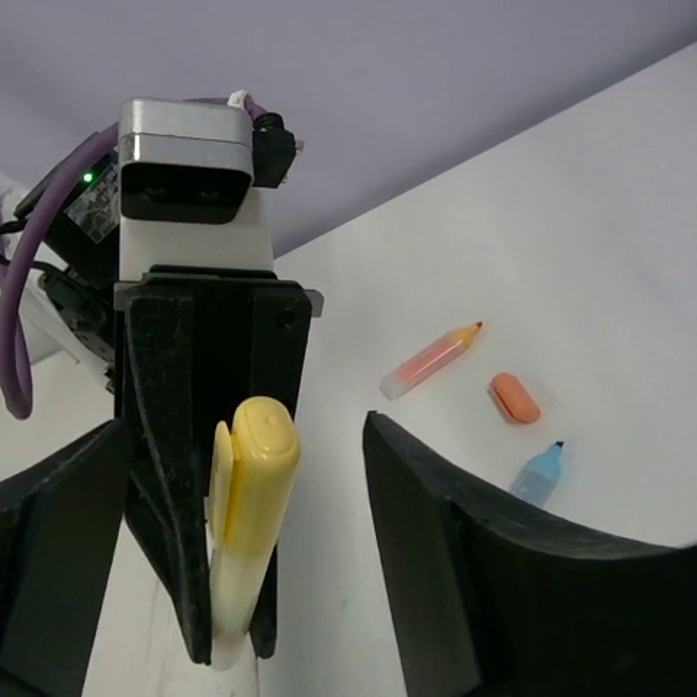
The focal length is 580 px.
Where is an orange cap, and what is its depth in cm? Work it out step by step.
Pixel: (514, 398)
Opposite edges: (496, 374), (530, 425)
Span in pixels = sqrt((530 - 496)**2 + (425 - 374)**2) = 61 px
Actual span ~ 4.5 cm
Depth = focal length * actual span / span in pixels = 580 * 4.5 / 61 = 42.8 cm
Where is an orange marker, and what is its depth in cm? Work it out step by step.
Pixel: (431, 357)
Opposite edges: (384, 392), (482, 323)
Span in pixels = sqrt((482 - 384)**2 + (392 - 323)**2) = 120 px
Actual span ~ 10.5 cm
Depth = focal length * actual span / span in pixels = 580 * 10.5 / 120 = 50.8 cm
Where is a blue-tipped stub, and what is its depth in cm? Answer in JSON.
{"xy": [540, 472], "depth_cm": 38.7}
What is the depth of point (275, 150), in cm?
18.8
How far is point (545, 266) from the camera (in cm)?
51.3
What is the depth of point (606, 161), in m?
0.55
